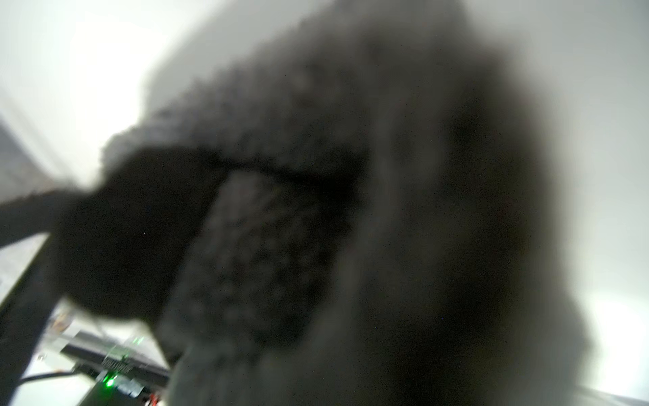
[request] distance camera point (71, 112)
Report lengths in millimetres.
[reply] Around 71 millimetres.
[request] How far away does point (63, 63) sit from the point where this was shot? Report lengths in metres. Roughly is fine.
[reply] Around 0.06 metres.
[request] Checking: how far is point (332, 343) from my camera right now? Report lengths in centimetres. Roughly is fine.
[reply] Around 6 centimetres.
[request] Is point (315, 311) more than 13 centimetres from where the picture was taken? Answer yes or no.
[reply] No.
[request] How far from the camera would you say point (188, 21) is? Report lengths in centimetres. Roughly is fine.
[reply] Around 5 centimetres.
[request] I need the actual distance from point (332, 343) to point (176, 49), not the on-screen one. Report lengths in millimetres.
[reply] Around 79 millimetres.
